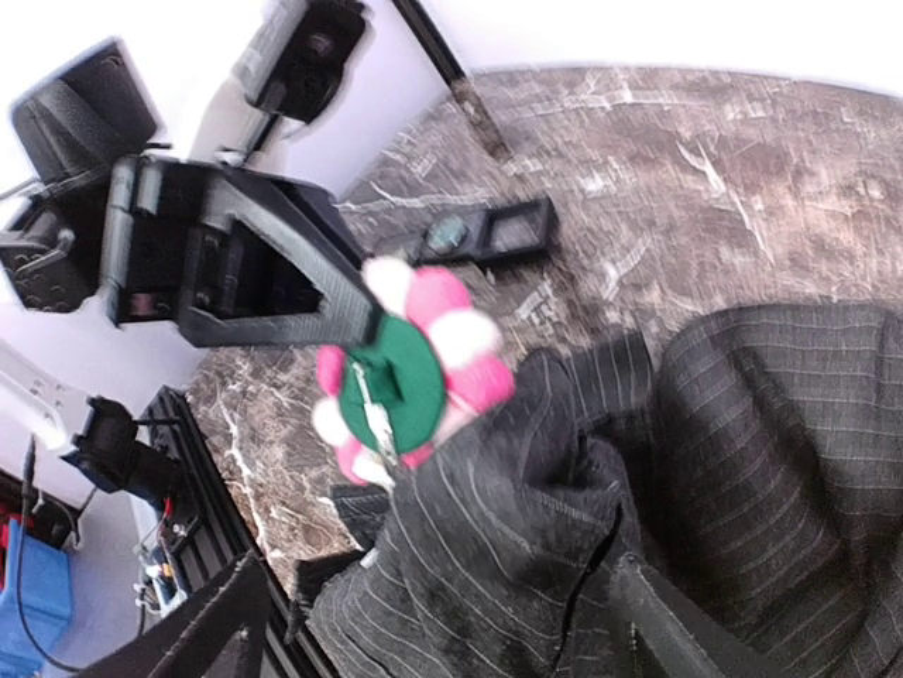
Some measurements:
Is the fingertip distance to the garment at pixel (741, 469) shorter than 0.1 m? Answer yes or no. No.
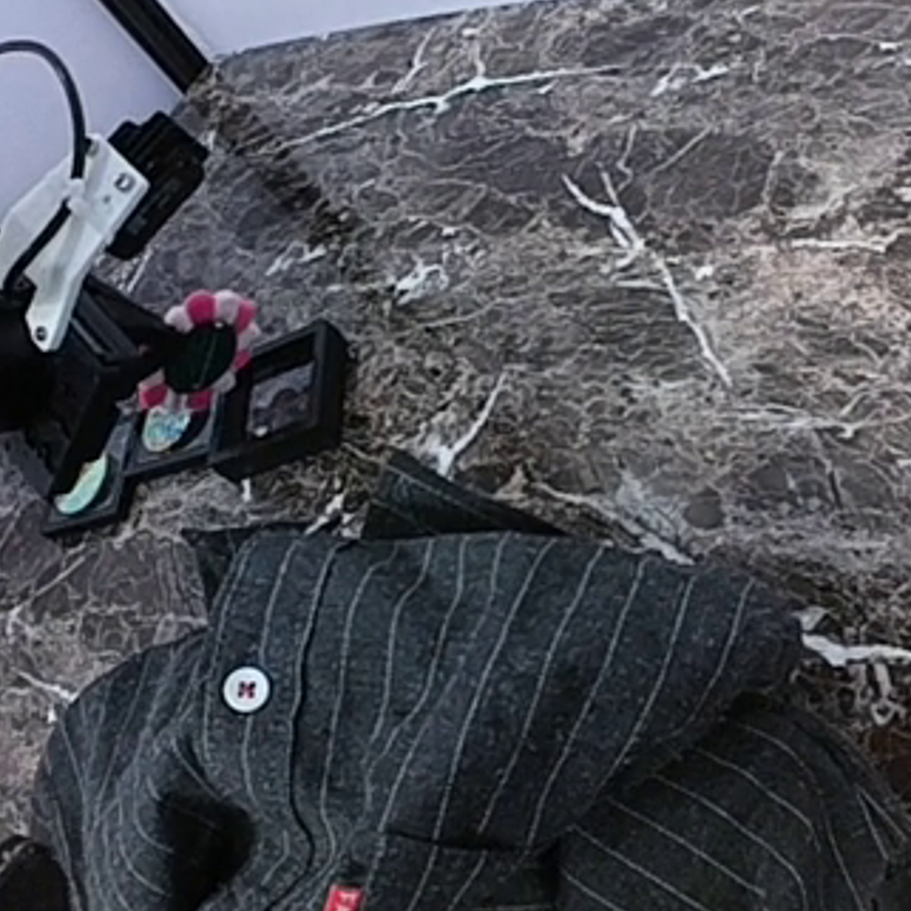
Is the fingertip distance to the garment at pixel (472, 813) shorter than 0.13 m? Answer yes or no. Yes.
